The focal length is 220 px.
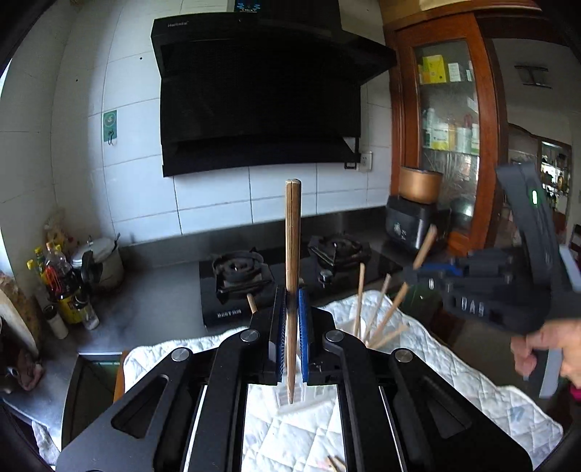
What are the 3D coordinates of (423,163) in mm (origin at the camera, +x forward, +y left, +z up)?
(1067, -737, 407)

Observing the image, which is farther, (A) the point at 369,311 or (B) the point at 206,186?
(B) the point at 206,186

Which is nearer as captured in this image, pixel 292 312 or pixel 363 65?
pixel 292 312

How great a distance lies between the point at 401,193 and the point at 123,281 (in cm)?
129.7

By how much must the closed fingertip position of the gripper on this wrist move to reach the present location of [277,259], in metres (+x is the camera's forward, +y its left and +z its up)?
(0.800, 0.065, -0.066)

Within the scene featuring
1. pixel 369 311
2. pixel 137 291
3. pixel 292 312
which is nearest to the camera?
pixel 292 312

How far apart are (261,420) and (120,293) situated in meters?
0.71

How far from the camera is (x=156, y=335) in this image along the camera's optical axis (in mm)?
497

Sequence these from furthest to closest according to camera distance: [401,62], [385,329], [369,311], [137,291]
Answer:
[401,62] > [137,291] > [369,311] > [385,329]

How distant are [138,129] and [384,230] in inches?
52.28

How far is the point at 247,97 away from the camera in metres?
0.73

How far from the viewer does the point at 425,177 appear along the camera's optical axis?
80.8 cm

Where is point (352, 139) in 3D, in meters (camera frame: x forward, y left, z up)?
(1.012, -0.294, 0.471)

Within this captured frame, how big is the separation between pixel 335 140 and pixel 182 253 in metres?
0.87

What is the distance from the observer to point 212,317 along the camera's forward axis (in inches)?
23.09

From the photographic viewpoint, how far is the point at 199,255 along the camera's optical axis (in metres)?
0.93

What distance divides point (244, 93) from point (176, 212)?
1.853 ft

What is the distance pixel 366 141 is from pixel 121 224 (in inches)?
50.65

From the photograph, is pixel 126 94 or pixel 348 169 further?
pixel 348 169

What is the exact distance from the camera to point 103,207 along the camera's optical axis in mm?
709

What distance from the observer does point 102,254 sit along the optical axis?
600 mm

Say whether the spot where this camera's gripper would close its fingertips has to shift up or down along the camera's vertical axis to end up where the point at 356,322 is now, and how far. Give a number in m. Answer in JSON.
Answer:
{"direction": "down", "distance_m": 0.115}

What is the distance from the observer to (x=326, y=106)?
0.86 metres

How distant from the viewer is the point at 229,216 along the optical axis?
3.171 ft

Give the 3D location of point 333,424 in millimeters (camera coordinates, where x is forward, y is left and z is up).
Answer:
(282, -71, -331)

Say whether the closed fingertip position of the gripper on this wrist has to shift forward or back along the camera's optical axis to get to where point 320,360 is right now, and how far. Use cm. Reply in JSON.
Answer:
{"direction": "back", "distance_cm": 5.9}

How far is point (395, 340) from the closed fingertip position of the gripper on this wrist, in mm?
466
